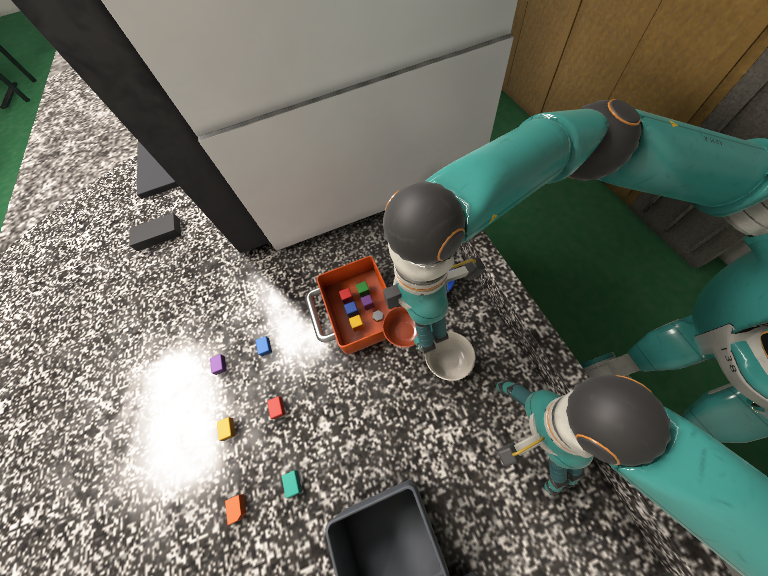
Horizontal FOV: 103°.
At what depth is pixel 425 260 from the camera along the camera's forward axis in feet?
0.86

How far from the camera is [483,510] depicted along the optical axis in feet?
1.46

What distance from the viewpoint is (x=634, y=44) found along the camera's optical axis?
1426mm

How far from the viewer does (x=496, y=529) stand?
17.04 inches

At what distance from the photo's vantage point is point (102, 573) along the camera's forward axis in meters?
0.45

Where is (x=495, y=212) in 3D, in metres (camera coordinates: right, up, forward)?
(0.102, 0.069, 0.281)

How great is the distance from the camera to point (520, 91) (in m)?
2.21

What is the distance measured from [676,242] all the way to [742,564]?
6.215ft

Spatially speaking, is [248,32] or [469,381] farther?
[469,381]

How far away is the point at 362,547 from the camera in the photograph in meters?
0.43

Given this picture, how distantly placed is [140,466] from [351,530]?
377 millimetres

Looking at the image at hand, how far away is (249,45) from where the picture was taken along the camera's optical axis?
1.269 ft

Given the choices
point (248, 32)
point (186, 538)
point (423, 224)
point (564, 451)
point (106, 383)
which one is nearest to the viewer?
point (423, 224)

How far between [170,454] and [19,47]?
19.906ft

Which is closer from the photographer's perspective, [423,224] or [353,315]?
[423,224]

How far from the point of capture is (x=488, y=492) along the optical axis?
1.488 ft

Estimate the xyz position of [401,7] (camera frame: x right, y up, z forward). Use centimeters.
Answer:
(2.4, 37.9, 41.3)

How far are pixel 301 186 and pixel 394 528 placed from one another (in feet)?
1.89

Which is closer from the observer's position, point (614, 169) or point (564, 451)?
point (564, 451)

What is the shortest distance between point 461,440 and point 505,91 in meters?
2.68

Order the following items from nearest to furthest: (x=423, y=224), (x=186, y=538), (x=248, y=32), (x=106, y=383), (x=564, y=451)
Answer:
(x=423, y=224) < (x=564, y=451) < (x=248, y=32) < (x=186, y=538) < (x=106, y=383)

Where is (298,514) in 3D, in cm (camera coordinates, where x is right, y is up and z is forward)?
(-13.0, -34.4, 46.4)

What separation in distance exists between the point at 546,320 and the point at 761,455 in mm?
1467
